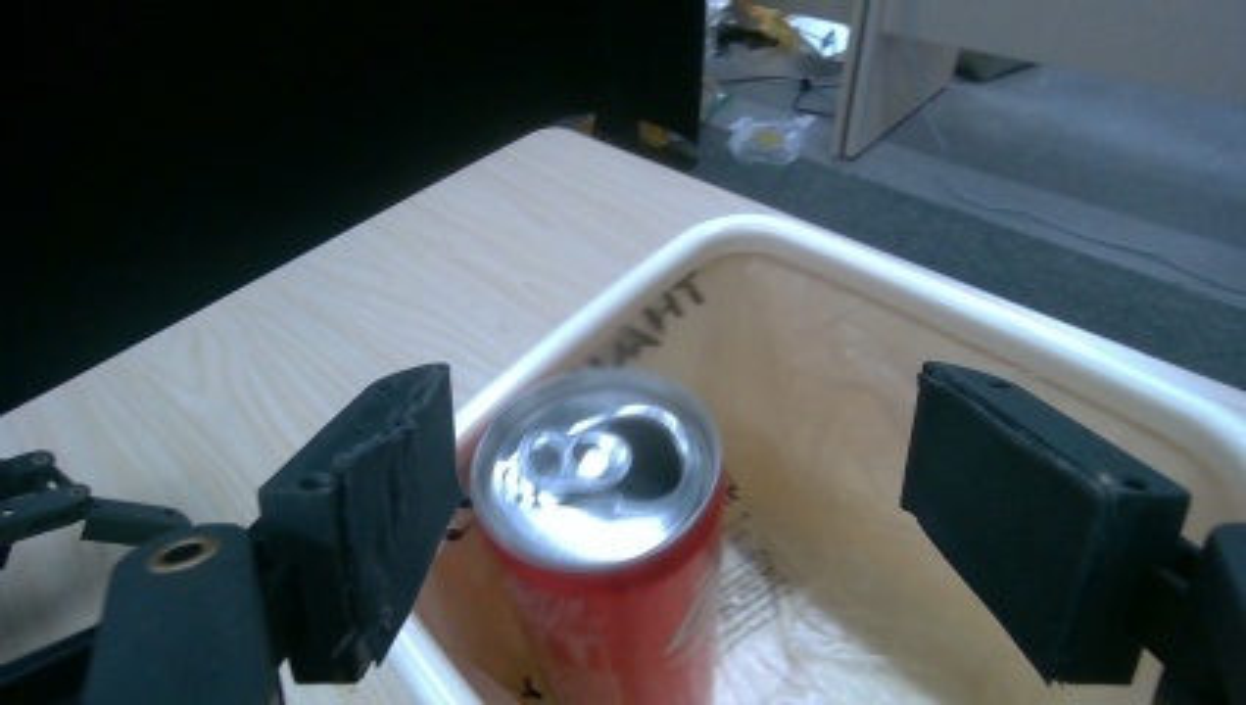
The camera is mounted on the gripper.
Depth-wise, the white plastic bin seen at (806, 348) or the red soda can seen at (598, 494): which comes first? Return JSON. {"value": "red soda can"}
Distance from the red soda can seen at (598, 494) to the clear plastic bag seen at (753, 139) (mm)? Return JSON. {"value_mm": 1777}
